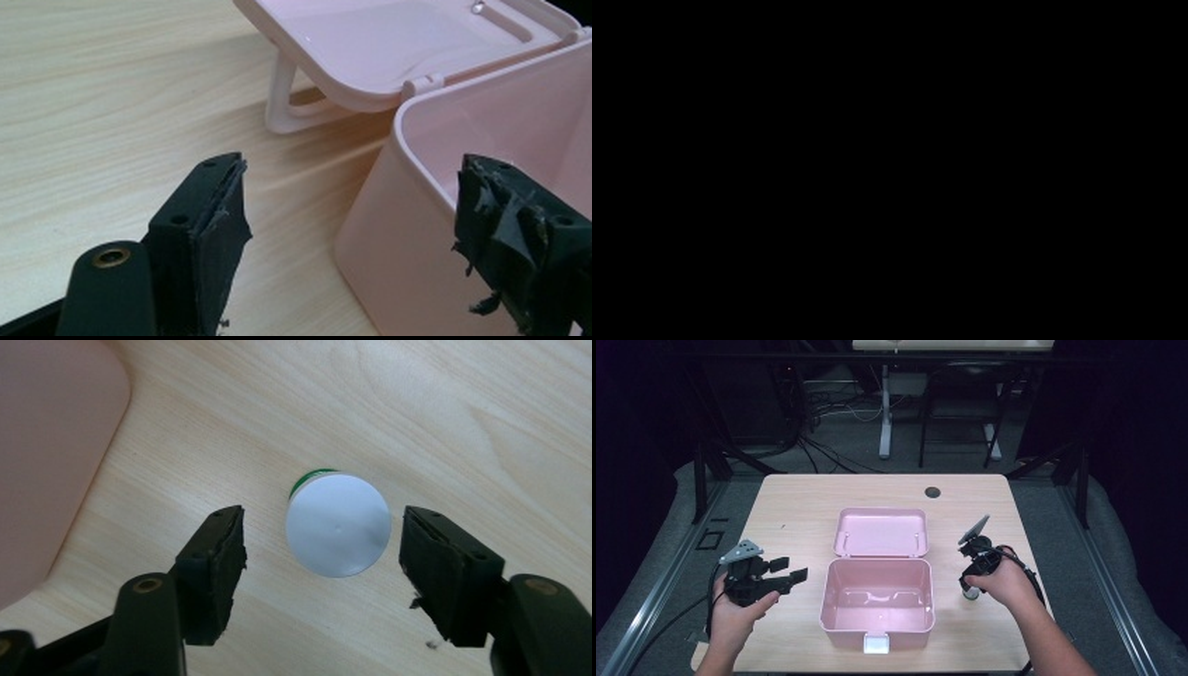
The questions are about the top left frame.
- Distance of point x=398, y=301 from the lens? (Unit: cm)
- Depth: 20.5 cm.
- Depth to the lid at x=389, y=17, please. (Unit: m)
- The camera is 0.296 m from the lid at x=389, y=17.
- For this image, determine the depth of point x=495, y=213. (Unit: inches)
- 3.3 in, roughly.
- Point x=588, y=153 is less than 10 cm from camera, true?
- No.
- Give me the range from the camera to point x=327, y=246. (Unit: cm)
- Depth: 26.8 cm.
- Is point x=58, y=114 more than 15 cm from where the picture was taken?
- Yes.
